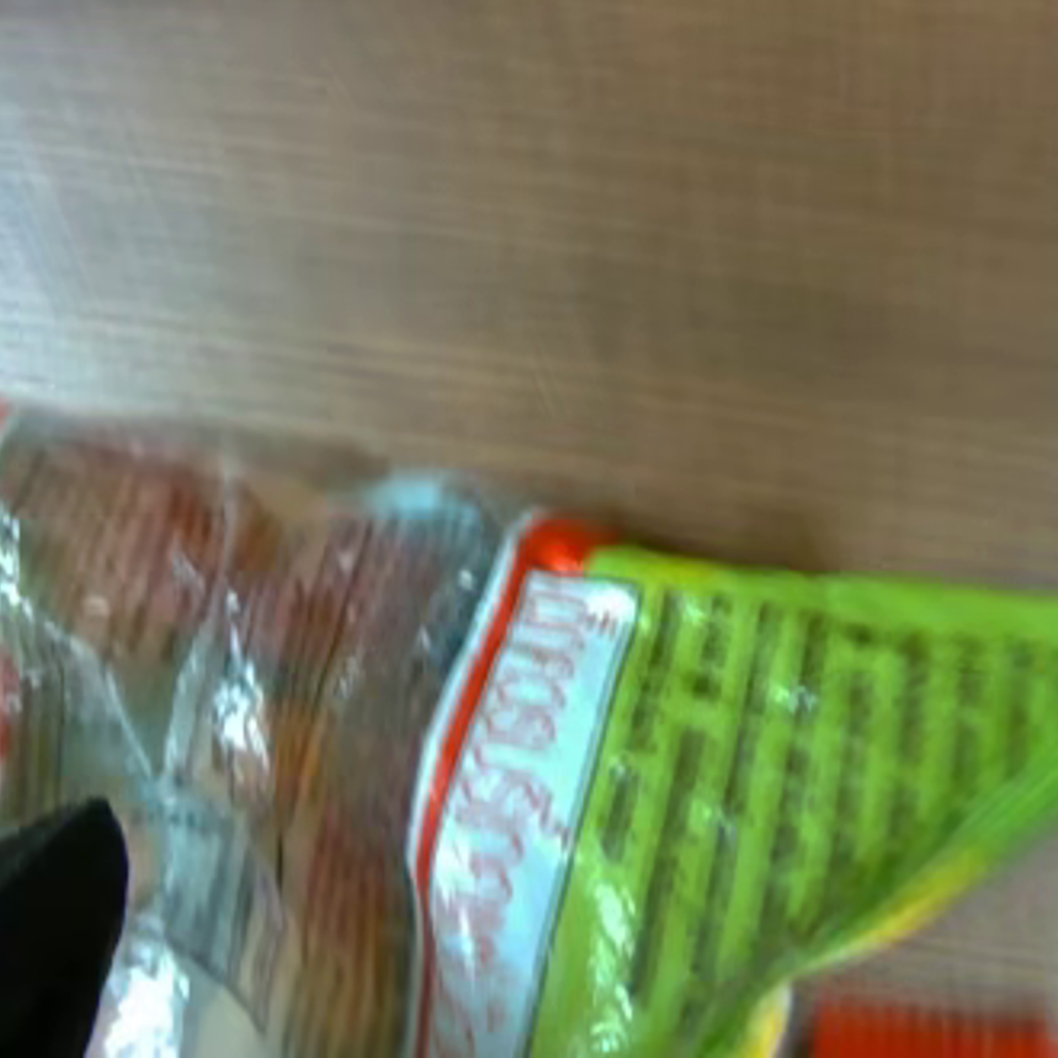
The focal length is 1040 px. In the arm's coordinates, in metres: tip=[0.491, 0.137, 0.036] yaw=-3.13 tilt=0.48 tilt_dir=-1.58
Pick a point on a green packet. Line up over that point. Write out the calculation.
Green packet: pixel (546, 780)
Where the gripper would land: (622, 760)
Gap right in the image: about -0.010 m
Gap up in the image: about -0.003 m
Image right, in the arm's axes = (cos(yaw), sin(yaw)) = (cos(-3.13), sin(-3.13)) = (-1.000, -0.012)
Image up, in the arm's axes = (-sin(yaw), cos(yaw)) = (0.012, -1.000)
Move = gap right * image right + gap up * image up = -0.010 * (-1.000, -0.012) + (-0.003) * (0.012, -1.000) = (0.010, 0.003) m
Goal = tip + move = (0.491, 0.137) + (0.010, 0.003) = (0.501, 0.140) m
Length of the move = sqrt(0.010^2 + 0.003^2) = 0.010 m
Lined up to begin with (within 0.02 m)? 0.010 < 0.02, so yes
